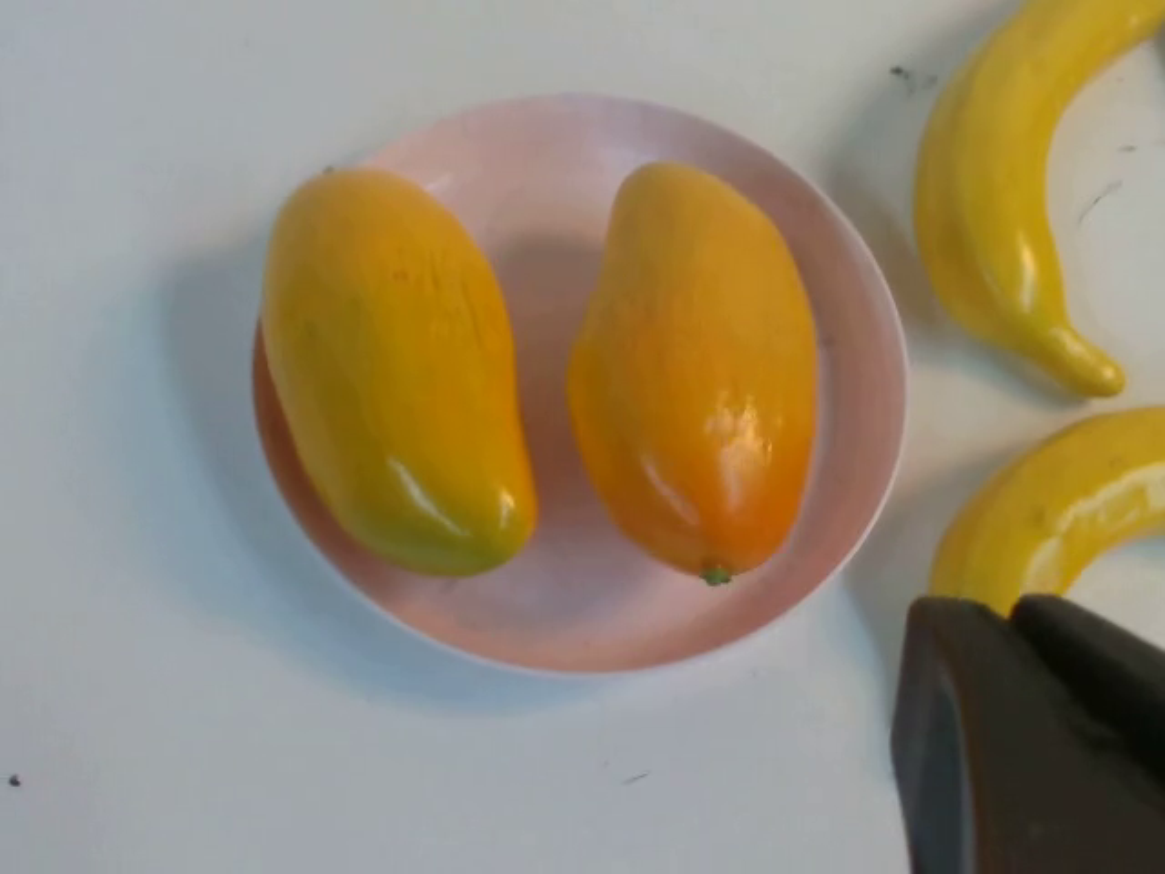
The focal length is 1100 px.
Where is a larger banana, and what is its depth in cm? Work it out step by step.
Pixel: (1085, 492)
Edges: (1021, 457), (1088, 563)
Span in the image = sqrt((1088 - 1021)^2 + (563 - 457)^2) = 125 px
Actual span: about 3.1 cm
Distance from the camera = focal length * actual span / span in the image = 1100 * 3.1 / 125 = 27.3 cm
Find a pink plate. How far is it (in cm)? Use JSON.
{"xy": [532, 168], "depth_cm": 35.2}
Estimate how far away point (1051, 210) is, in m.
0.343
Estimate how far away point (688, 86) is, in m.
0.371
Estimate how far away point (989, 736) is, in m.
0.083
